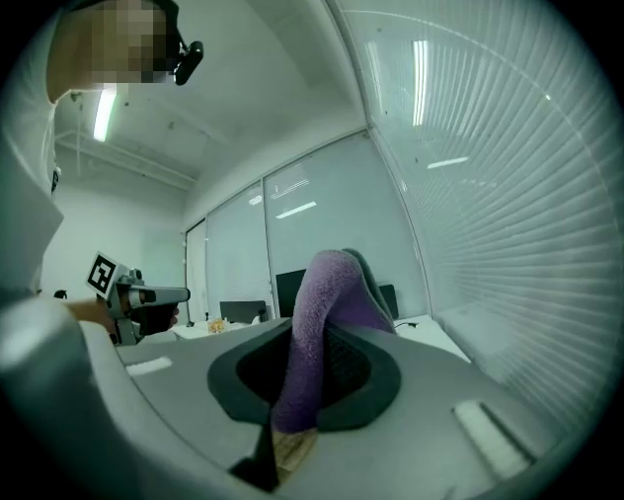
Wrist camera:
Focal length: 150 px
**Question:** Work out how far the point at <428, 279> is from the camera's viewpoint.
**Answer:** Around 90.0 centimetres

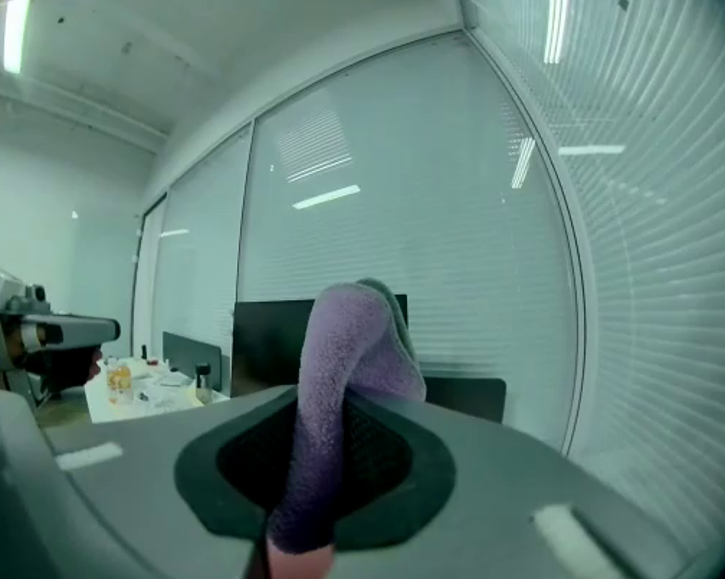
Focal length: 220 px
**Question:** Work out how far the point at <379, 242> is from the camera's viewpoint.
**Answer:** Around 73.5 centimetres

